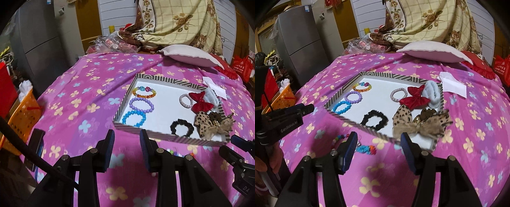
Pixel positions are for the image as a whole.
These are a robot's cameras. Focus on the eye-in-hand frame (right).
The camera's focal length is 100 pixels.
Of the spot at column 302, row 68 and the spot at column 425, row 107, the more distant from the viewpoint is the spot at column 302, row 68.
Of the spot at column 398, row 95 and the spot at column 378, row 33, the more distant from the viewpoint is the spot at column 378, row 33.
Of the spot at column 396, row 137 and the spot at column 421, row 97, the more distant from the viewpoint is the spot at column 421, row 97.
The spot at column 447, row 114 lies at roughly 154 mm from the camera.
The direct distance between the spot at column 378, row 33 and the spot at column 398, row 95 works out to 919 mm.
